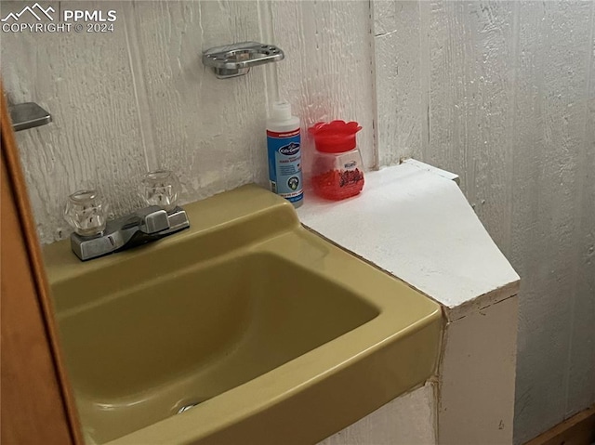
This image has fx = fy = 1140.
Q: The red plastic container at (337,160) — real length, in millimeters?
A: 140 mm
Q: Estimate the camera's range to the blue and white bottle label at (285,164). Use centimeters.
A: 196.5 cm
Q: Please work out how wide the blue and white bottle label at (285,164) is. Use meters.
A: 0.055 m
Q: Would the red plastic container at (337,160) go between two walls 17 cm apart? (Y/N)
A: Y
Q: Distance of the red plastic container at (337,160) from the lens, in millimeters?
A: 2007 mm
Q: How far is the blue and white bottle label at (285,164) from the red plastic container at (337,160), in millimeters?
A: 100 mm
